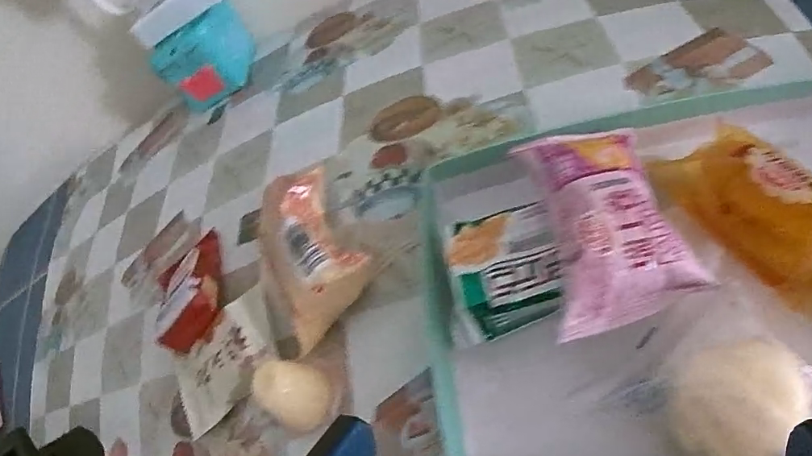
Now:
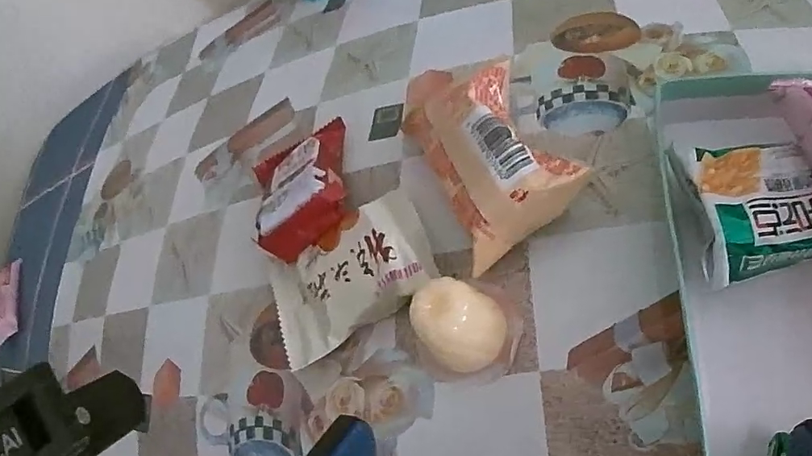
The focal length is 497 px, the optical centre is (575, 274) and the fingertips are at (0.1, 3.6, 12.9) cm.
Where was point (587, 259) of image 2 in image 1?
[388, 329]
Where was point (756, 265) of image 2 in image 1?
[506, 321]
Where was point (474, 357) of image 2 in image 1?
[303, 419]
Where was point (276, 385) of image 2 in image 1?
[189, 451]
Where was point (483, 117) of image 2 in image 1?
[290, 226]
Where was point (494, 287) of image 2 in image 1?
[321, 360]
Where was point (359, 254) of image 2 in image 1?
[227, 345]
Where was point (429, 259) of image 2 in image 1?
[272, 344]
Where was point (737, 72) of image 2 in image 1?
[521, 133]
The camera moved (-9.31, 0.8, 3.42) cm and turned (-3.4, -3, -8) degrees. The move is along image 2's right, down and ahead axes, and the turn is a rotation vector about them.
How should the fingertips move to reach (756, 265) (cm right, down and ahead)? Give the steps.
In image 1: (506, 321)
Lens distortion: small
Corrected for the turn = (506, 321) rotated by (3.4, 3, 8) degrees = (529, 283)
Parallax in x = 529 - 756 = -227 px
Pixels from centre = 529 - 575 = -46 px
Depth = (focal length * move right - pixels from centre * move ahead) / parallax = (497 * (-9.31) - (-46) * 3.42) / (-227) = (-4627.07 - (-157.32)) / (-227) = -4469.75 / (-227) = 19.7 cm
Right of the camera ≈ 7.5 cm
Down from the camera ≈ -0.4 cm
From the fingertips = (right, down, depth) - fingertips = (7.5, -0.4, 19.7) - (0.1, 3.6, 12.9) = (7.4, -4.0, 6.8) cm
Would the fingertips close on that exact spot? no
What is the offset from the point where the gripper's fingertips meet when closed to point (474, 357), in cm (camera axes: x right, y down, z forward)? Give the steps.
In image 1: (303, 419)
Lens distortion: too large to triangulate
Depth by eye ≈ 19.3 cm
Right of the camera = (x - centre x) * depth / focal length = (474 - 575) * 19.3 / 497 = -3.9 cm
Down from the camera = (y - centre y) * depth / focal length = (357 - 274) * 19.3 / 497 = 3.2 cm
From the fingertips = (right, down, depth) - fingertips = (-3.9, 3.2, 19.3) - (0.1, 3.6, 12.9) = (-4.0, -0.4, 6.4) cm
Would the fingertips close on that exact spot? no
